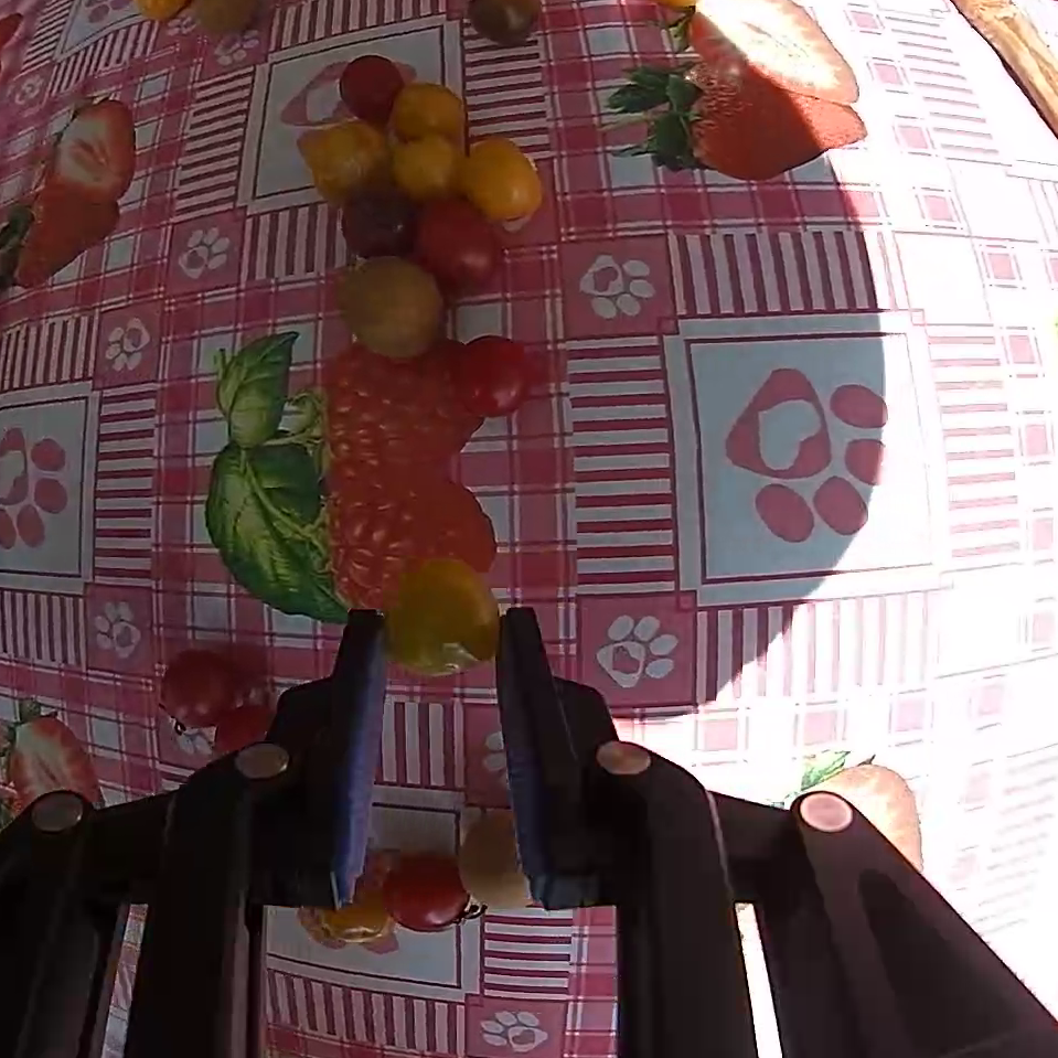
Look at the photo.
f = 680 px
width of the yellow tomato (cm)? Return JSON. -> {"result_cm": 2.0}
